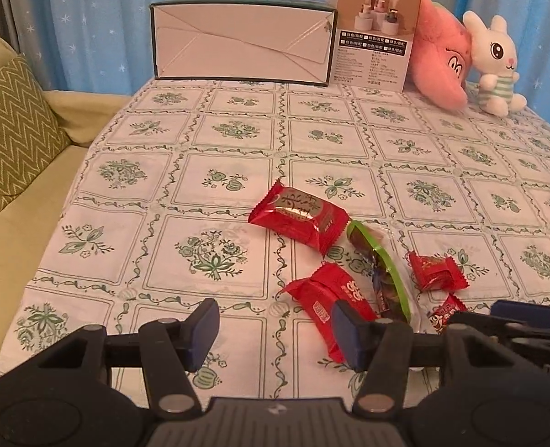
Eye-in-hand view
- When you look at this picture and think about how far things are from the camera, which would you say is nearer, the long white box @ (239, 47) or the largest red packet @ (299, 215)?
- The largest red packet.
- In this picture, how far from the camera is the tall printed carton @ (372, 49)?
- About 46.9 cm.
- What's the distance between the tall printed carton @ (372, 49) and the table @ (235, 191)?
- About 35.2 cm.
